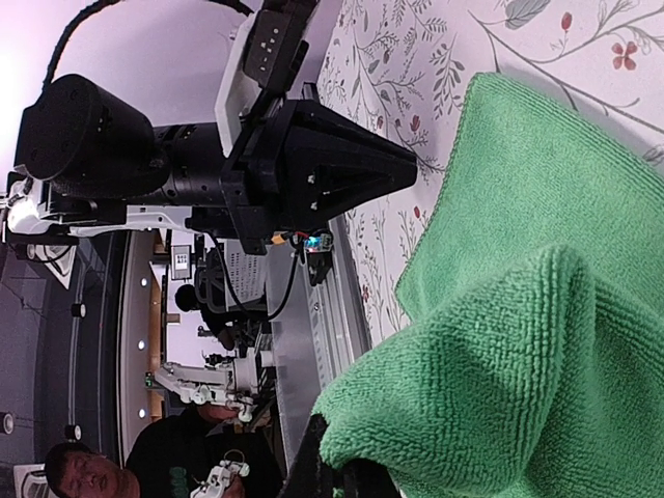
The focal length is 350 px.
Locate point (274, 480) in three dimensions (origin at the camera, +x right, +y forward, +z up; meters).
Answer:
(-0.182, 0.912, -0.719)

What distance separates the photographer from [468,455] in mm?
67

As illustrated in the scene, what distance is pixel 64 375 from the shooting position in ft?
10.772

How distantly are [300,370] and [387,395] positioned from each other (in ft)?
1.660

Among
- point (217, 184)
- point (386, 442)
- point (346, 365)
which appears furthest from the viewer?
point (346, 365)

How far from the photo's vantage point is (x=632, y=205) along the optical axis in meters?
0.084

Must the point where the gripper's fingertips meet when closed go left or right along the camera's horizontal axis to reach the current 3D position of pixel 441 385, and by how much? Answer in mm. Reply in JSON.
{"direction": "right", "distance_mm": 24}

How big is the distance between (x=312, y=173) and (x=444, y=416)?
0.503 feet

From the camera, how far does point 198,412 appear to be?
3.471 ft

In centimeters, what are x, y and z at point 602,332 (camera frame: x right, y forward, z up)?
(7.3, 7.5, -2.4)

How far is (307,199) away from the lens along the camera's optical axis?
210 millimetres

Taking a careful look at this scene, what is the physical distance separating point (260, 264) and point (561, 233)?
0.799 meters

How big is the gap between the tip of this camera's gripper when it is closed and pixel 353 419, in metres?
0.025

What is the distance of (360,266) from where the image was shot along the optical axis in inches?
12.49

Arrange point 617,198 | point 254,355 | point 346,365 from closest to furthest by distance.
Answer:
point 617,198
point 346,365
point 254,355

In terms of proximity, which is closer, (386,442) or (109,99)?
(386,442)

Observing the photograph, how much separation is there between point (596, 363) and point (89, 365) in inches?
201.84

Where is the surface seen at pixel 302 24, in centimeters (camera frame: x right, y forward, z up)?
(-1.4, 13.3, 9.7)

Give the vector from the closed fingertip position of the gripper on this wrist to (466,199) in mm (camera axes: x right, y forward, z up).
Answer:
(65, 75, 76)

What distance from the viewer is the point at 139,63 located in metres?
0.443

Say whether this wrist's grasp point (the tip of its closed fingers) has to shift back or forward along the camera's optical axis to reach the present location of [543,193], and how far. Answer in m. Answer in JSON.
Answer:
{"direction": "forward", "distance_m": 0.027}

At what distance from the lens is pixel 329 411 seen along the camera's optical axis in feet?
0.274

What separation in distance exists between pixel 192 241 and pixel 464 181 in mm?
3586

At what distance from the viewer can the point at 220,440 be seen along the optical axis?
101.3 centimetres

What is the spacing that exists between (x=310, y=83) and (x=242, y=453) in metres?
1.063

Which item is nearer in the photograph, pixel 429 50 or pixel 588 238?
pixel 588 238

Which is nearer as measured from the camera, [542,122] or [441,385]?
[441,385]
